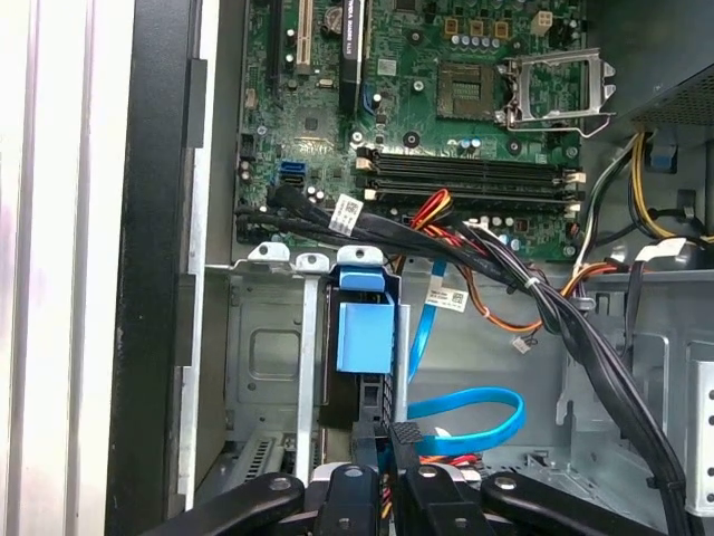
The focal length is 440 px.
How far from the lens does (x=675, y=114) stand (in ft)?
0.920

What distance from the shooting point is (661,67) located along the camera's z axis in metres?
0.255

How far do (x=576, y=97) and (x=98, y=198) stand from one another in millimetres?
353

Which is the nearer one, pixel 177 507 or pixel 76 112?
pixel 177 507

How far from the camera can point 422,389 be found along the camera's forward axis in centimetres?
32.7

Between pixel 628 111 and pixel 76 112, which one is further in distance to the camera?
pixel 76 112

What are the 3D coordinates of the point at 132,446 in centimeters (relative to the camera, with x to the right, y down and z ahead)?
(-7.4, 5.7, 14.5)

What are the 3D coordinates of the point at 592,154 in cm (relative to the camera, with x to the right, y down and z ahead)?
(18.0, -8.9, 33.2)

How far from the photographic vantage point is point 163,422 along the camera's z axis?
0.146 m

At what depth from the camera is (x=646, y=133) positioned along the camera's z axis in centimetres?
31.1

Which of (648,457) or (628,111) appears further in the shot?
(628,111)

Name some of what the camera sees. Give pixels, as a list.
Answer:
- flat blue wire (478, 395)

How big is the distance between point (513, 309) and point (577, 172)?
0.346 feet

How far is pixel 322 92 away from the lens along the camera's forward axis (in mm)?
310

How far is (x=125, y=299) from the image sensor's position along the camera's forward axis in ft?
0.480

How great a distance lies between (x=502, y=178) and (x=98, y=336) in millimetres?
308

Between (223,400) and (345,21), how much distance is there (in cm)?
25.1

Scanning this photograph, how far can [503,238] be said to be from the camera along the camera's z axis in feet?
1.014
